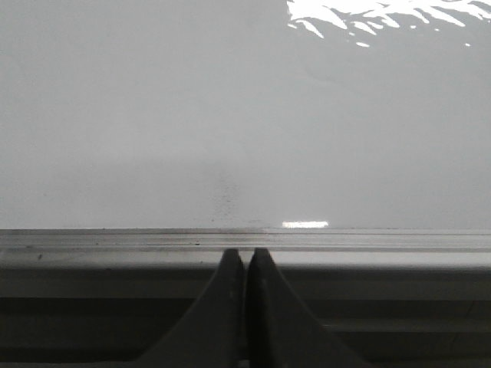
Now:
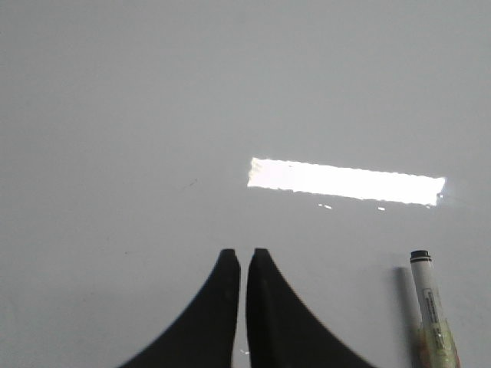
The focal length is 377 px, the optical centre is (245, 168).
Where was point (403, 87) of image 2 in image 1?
out of view
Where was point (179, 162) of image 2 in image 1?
out of view
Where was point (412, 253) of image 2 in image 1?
out of view
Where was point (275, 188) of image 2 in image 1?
out of view
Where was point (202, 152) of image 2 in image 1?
out of view
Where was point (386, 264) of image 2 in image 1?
out of view
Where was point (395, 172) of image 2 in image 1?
out of view
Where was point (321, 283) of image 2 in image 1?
out of view
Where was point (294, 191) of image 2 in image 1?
out of view
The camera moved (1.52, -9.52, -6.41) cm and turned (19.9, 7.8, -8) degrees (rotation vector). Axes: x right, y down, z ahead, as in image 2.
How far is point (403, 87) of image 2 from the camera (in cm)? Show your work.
In image 1: out of view, so can't triangulate
Depth by eye ≈ 37.6 cm
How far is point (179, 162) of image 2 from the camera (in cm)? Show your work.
In image 1: out of view, so can't triangulate
Depth by eye ≈ 31.2 cm
